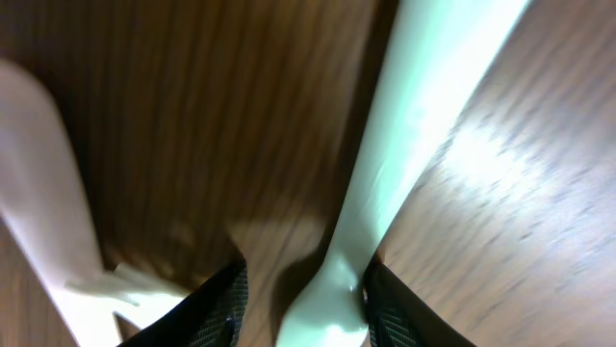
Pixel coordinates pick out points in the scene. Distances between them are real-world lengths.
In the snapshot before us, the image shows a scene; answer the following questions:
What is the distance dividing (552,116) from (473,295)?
2.37 inches

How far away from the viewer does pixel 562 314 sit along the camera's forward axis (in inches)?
4.07

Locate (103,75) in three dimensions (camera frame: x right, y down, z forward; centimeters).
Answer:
(-4.3, -2.0, 6.6)

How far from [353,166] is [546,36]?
0.151 feet

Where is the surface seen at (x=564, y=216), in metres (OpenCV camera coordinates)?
(0.069, 0.012, 0.083)

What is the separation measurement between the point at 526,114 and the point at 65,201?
0.110m

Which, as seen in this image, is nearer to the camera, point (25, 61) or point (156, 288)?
point (25, 61)

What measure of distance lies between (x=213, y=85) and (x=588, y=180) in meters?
0.093

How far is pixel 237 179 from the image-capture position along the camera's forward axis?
78 millimetres

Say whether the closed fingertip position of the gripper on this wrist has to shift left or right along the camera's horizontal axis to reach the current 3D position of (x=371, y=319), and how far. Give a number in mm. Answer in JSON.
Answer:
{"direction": "right", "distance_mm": 20}

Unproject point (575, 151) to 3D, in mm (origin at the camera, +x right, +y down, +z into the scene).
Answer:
(64, -5, 73)

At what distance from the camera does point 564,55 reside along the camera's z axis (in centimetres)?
6.2

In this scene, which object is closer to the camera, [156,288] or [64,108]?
[64,108]

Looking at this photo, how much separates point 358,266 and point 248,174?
4.2cm

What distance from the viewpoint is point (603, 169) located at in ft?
0.246

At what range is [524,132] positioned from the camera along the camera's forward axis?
0.071 m

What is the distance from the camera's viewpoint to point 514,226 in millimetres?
85

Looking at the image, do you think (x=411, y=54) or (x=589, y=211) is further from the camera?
(x=589, y=211)

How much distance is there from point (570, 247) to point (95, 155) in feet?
0.425

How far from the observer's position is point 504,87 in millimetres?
65

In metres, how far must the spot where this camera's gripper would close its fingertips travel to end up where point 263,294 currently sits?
0.015

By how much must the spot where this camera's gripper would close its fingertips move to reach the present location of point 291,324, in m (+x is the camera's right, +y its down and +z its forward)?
(-0.004, 0.015, 0.008)

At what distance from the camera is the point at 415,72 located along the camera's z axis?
0.207ft

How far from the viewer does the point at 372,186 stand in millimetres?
77
